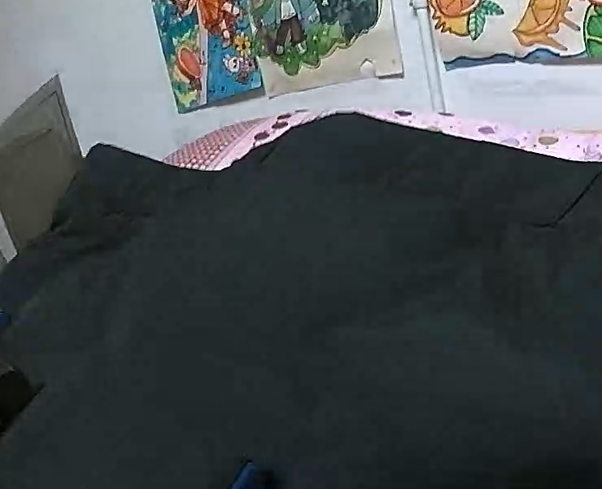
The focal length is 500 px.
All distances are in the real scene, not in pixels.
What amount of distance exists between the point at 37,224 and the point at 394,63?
1503 millimetres

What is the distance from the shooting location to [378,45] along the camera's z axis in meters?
0.687

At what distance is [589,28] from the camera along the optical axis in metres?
0.505

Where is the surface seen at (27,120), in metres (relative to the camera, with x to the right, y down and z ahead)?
(-0.903, -0.424, 1.412)

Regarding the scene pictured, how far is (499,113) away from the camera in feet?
2.056

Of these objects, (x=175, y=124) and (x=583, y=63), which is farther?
(x=175, y=124)

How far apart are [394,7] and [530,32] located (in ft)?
0.636

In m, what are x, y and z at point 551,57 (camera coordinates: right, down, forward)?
(0.297, -0.252, 0.550)

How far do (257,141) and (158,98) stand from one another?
587mm

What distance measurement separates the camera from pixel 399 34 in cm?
66.2

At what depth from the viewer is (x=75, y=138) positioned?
4.196 feet

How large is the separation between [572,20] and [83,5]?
1057mm

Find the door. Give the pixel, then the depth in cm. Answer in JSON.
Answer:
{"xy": [31, 154], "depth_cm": 148.4}

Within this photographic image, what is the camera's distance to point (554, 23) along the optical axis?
52.9 cm

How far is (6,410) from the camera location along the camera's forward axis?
0.164 meters

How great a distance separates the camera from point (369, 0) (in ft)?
2.172

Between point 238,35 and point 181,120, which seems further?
point 181,120

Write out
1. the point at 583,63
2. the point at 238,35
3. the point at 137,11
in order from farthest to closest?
1. the point at 137,11
2. the point at 238,35
3. the point at 583,63
